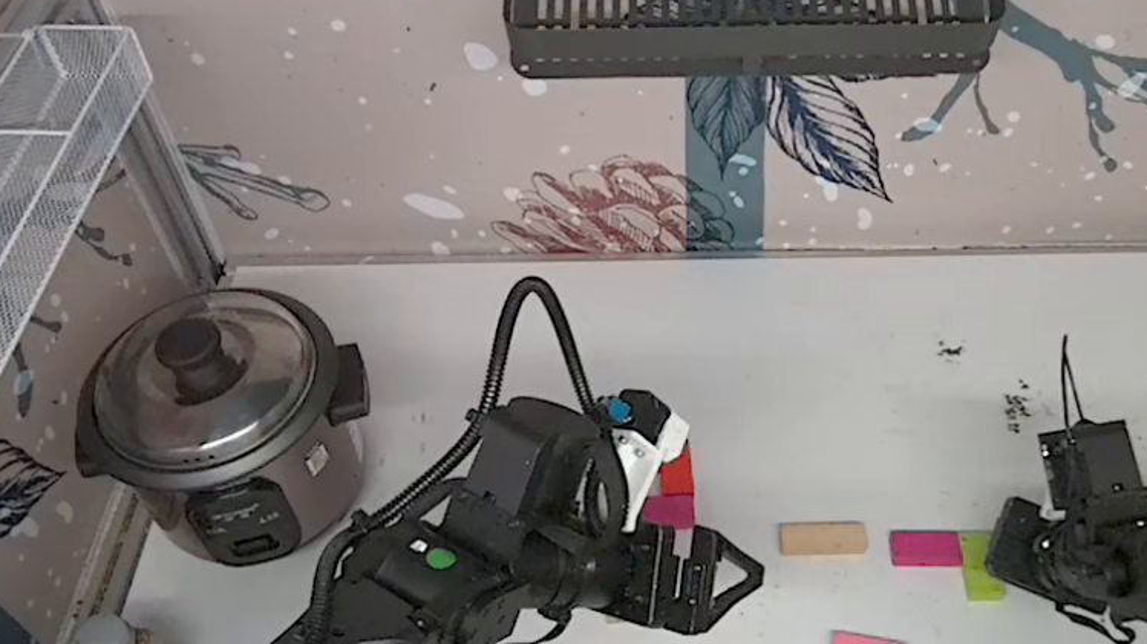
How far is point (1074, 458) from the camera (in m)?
0.80
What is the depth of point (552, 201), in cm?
122.8
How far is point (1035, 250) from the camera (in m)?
1.29
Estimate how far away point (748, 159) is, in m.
1.20
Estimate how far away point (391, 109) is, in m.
1.12
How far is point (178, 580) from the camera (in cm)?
98.1
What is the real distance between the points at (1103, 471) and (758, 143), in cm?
54.7
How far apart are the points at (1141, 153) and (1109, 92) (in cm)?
9.3
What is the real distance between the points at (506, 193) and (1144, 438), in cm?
70.8
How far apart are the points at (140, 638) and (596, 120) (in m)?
0.64
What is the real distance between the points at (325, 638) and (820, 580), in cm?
54.1
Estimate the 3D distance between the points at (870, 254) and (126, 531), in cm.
83.0
